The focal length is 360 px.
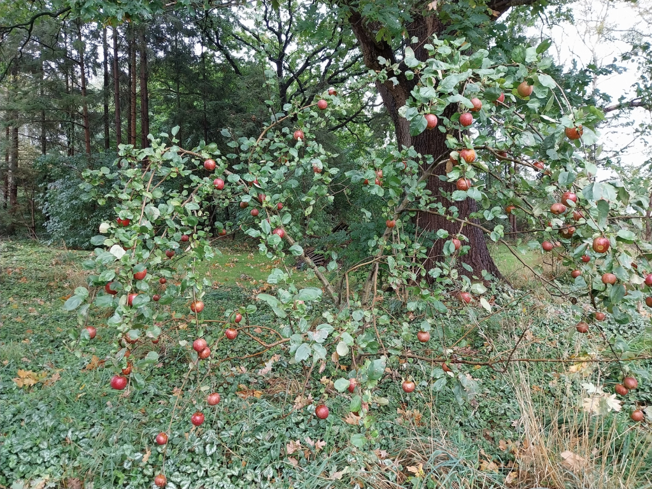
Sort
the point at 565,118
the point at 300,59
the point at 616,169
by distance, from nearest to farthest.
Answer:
the point at 565,118 < the point at 616,169 < the point at 300,59

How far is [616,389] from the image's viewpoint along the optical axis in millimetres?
1592

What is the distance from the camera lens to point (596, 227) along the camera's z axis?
3.89 ft

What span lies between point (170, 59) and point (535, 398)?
38.7 feet

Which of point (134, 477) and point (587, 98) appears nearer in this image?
point (134, 477)

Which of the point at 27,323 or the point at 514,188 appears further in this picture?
the point at 27,323

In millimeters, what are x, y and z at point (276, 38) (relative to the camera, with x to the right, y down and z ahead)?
(-1553, -6482, 11414)

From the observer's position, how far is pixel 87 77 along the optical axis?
38.7 feet

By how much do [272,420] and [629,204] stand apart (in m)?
1.95

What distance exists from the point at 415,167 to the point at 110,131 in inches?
542

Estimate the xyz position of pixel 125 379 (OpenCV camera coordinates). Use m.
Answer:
(-0.80, 0.54, 1.45)

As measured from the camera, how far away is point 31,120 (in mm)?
10656

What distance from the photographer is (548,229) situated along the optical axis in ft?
4.90

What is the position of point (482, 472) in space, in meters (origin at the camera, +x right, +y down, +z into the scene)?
(0.72, 1.06, 1.68)

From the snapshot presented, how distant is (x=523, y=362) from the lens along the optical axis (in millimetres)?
2639

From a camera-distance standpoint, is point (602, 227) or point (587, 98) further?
point (587, 98)

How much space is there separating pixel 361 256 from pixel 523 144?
2.61 metres

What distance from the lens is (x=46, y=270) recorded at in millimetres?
5664

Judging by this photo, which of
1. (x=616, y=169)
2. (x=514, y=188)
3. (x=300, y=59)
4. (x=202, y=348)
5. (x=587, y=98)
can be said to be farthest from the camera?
(x=300, y=59)

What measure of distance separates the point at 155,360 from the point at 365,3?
2907 mm

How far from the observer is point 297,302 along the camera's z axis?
1396 millimetres

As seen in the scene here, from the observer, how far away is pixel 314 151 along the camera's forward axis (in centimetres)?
222

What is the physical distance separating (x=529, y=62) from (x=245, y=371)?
2420 millimetres
